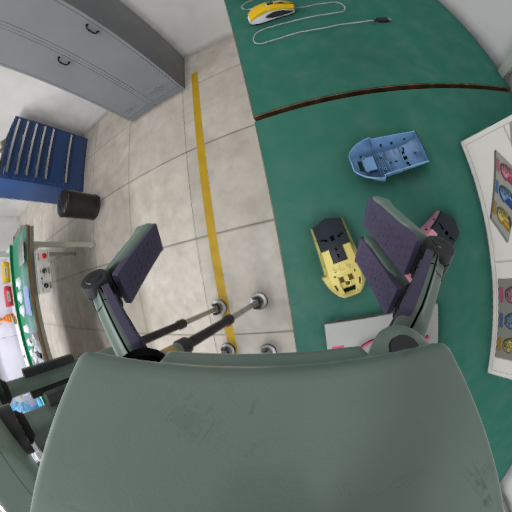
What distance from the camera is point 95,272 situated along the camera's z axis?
86 millimetres

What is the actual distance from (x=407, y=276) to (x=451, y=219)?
0.378 feet

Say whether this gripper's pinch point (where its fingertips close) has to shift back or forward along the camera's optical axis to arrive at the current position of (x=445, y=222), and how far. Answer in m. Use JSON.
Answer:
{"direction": "forward", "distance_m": 0.128}

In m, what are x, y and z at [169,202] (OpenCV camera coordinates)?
(-0.579, -0.358, 1.444)

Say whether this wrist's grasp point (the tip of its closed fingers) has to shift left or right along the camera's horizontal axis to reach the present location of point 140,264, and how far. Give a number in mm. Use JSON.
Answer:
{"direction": "left", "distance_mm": 61}

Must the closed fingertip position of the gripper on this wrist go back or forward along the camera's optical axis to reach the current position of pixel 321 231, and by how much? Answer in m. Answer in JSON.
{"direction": "forward", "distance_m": 0.197}

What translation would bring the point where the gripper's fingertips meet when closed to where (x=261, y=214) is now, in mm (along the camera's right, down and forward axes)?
(27, -209, 1095)

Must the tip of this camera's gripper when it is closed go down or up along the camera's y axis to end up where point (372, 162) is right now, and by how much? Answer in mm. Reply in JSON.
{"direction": "up", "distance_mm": 130}

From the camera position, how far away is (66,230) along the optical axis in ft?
6.692

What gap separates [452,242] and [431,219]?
5.0 cm

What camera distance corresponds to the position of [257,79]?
14.91 inches

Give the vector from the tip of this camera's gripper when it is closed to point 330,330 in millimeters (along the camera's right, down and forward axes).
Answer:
(114, 130, 206)

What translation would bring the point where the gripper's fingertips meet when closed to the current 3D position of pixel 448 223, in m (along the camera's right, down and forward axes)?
(0.282, -0.034, 0.126)

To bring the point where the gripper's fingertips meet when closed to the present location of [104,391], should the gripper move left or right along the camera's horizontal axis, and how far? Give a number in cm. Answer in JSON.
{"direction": "left", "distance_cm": 3.0}

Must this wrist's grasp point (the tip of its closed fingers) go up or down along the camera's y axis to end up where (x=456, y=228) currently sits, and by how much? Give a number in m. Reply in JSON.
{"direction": "up", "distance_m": 0.028}

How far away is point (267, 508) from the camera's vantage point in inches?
0.67

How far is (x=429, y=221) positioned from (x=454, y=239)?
50 millimetres

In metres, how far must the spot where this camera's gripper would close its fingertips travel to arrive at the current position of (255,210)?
1.130

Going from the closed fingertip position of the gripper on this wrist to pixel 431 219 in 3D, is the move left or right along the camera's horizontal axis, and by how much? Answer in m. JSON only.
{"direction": "right", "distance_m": 0.267}

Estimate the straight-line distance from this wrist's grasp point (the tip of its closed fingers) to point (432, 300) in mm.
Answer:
94
